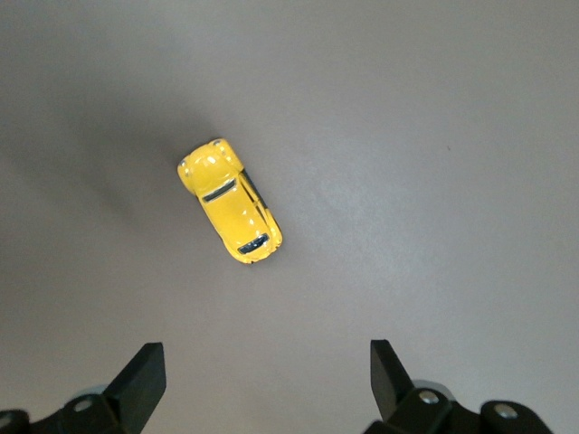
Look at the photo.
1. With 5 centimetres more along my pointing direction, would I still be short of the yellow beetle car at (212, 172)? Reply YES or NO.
YES
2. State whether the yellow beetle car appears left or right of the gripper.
left
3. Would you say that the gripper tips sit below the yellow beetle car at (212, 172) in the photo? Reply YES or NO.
YES
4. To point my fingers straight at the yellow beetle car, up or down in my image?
up
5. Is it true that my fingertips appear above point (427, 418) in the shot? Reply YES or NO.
YES
